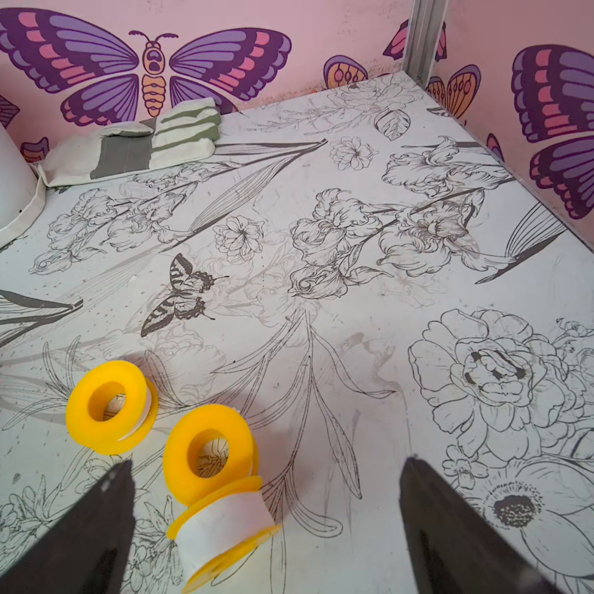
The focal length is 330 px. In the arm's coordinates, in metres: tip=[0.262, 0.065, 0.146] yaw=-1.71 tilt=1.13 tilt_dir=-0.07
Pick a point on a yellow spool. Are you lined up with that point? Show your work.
Yellow spool: pixel (214, 421)
Spot straight below the gripper: (299, 529)
Gap right in the image ≈ -0.052 m
Gap up in the image ≈ 0.054 m
Image right, in the arm's axes = (cos(yaw), sin(yaw)) = (cos(-1.71), sin(-1.71)) = (-0.139, -0.990)
Image up, in the arm's axes = (-sin(yaw), cos(yaw)) = (0.990, -0.139)
Move = gap right × image right + gap up × image up = -0.052 × (-0.139, -0.990) + 0.054 × (0.990, -0.139) = (0.061, 0.044) m
New position = tip + move = (0.262, 0.065) + (0.061, 0.044) = (0.323, 0.109) m
Length of the move = √(0.061² + 0.044²) = 0.075 m
Lined up (within 0.02 m)? 0.075 ≥ 0.02, so no
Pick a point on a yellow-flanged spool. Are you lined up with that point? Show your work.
Yellow-flanged spool: pixel (224, 524)
Spot straight below the gripper: (299, 529)
Gap right in the image ≈ -0.034 m
Gap up in the image ≈ -0.002 m
Image right, in the arm's axes = (cos(yaw), sin(yaw)) = (cos(-1.71), sin(-1.71)) = (-0.139, -0.990)
Image up, in the arm's axes = (-sin(yaw), cos(yaw)) = (0.990, -0.139)
Move = gap right × image right + gap up × image up = -0.034 × (-0.139, -0.990) + (-0.002) × (0.990, -0.139) = (0.003, 0.034) m
New position = tip + move = (0.262, 0.065) + (0.003, 0.034) = (0.265, 0.099) m
Length of the move = √(0.003² + 0.034²) = 0.034 m
Lined up (within 0.02 m)? 0.034 ≥ 0.02, so no
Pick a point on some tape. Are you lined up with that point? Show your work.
Tape: pixel (115, 434)
Spot straight below the gripper: (299, 529)
Gap right in the image ≈ -0.120 m
Gap up in the image ≈ 0.049 m
Image right, in the arm's axes = (cos(yaw), sin(yaw)) = (cos(-1.71), sin(-1.71)) = (-0.139, -0.990)
Image up, in the arm's axes = (-sin(yaw), cos(yaw)) = (0.990, -0.139)
Move = gap right × image right + gap up × image up = -0.120 × (-0.139, -0.990) + 0.049 × (0.990, -0.139) = (0.065, 0.112) m
New position = tip + move = (0.262, 0.065) + (0.065, 0.112) = (0.327, 0.177) m
Length of the move = √(0.065² + 0.112²) = 0.129 m
Lined up (within 0.02 m)? 0.129 ≥ 0.02, so no
